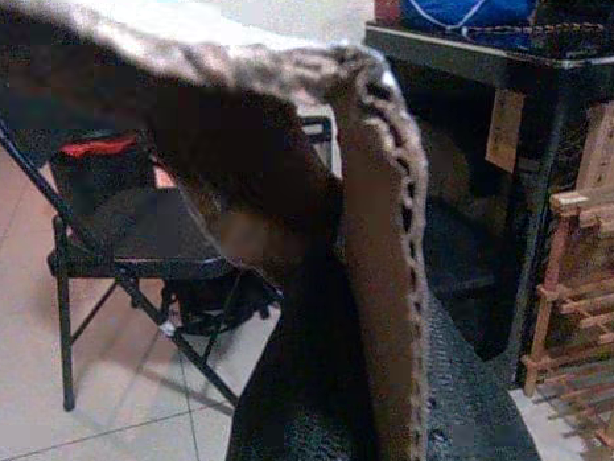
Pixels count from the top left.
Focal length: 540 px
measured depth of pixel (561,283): 40 inches
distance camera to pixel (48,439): 41 inches
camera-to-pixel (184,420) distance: 42 inches
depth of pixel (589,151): 37 inches
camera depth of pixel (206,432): 41 inches
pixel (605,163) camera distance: 38 inches
